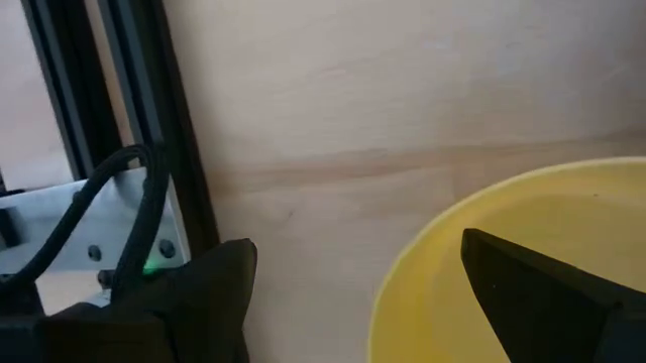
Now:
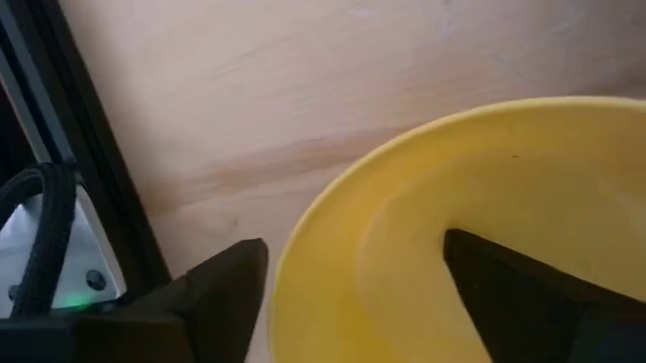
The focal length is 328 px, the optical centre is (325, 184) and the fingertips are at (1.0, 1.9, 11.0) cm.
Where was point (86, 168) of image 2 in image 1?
[171, 150]
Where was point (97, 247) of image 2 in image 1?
[173, 220]
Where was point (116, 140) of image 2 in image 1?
[193, 128]
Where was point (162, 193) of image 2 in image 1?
[226, 178]
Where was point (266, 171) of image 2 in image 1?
[326, 172]
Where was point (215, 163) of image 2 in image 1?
[280, 160]
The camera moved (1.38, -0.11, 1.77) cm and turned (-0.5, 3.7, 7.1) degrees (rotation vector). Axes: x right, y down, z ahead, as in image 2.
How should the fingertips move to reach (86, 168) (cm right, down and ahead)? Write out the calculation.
In image 1: (171, 150)
Lens distortion: small
Corrected for the turn = (171, 150) rotated by (0.5, -3.7, -7.1) degrees = (141, 167)
Shift in x = 141 - 86 = 55 px
Pixels from centre = 141 - 325 = -184 px
Depth = (focal length * move right - pixels from centre * move ahead) / shift = (328 * 1.38 - (-184) * 1.77) / 55 = (452.64 - (-325.68)) / 55 = 778.32 / 55 = 14.2 cm
Right of the camera ≈ -10.5 cm
Down from the camera ≈ -0.7 cm
Offset = (right, down, depth) - fingertips = (-10.5, -0.7, 14.2) - (1.0, 1.9, 11.0) = (-11.5, -2.6, 3.2) cm
Between the fingers? no
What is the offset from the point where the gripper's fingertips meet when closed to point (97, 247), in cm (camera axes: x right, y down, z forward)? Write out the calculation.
In image 1: (173, 220)
Lens distortion: small
Corrected for the turn = (173, 220) rotated by (0.5, -3.7, -7.1) degrees = (152, 239)
Shift in x = 152 - 97 = 55 px
Pixels from centre = 152 - 325 = -173 px
Depth = (focal length * move right - pixels from centre * move ahead) / shift = (328 * 1.38 - (-173) * 1.77) / 55 = (452.64 - (-306.21)) / 55 = 758.85 / 55 = 13.8 cm
Right of the camera = (x - centre x) * depth / focal length = (97 - 325) * 13.8 / 328 = -9.6 cm
Down from the camera = (y - centre y) * depth / focal length = (247 - 184) * 13.8 / 328 = 2.7 cm
Offset = (right, down, depth) - fingertips = (-9.6, 2.7, 13.8) - (1.0, 1.9, 11.0) = (-10.6, 0.8, 2.8) cm
Between the fingers? no
